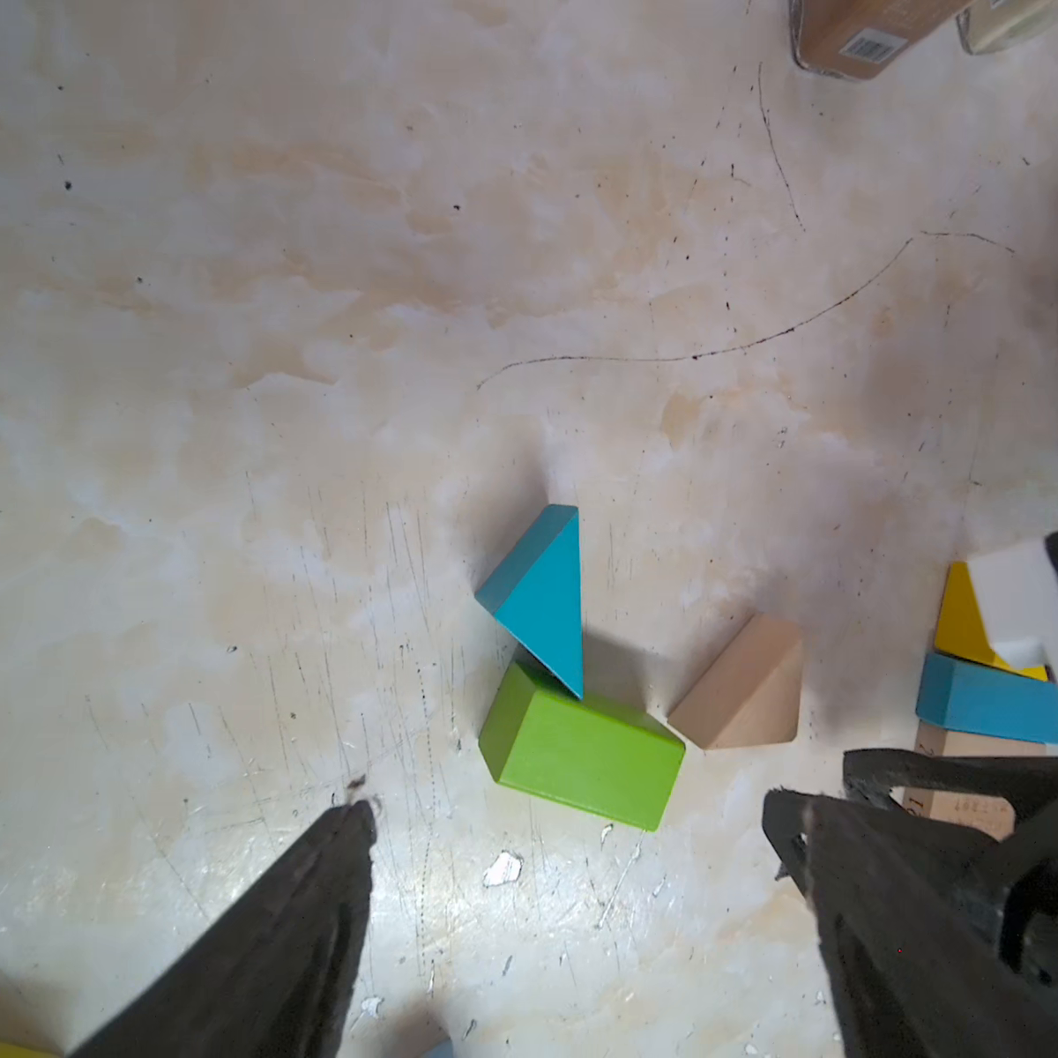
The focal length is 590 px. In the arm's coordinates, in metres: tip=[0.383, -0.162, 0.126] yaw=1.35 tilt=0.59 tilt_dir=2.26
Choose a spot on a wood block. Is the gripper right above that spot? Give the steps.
Wood block: pixel (740, 707)
Spot straight below the gripper: (450, 663)
Gap right in the picture ≈ 0.099 m
Gap up in the picture ≈ -0.018 m
Picture right, in the arm's axes = (cos(yaw), sin(yaw)) = (cos(1.35), sin(1.35)) = (0.219, 0.976)
Picture up, in the arm's axes = (-sin(yaw), cos(yaw)) = (-0.976, 0.219)
Move = gap right · picture right + gap up · picture up = 0.099 · (0.219, 0.976) + (-0.018) · (-0.976, 0.219) = (0.039, 0.093) m
New position = tip + move = (0.383, -0.162) + (0.039, 0.093) = (0.422, -0.069) m
Length of the move = √(0.039² + 0.093²) = 0.101 m
Lined up (within 0.02 m)? 0.101 ≥ 0.02, so no
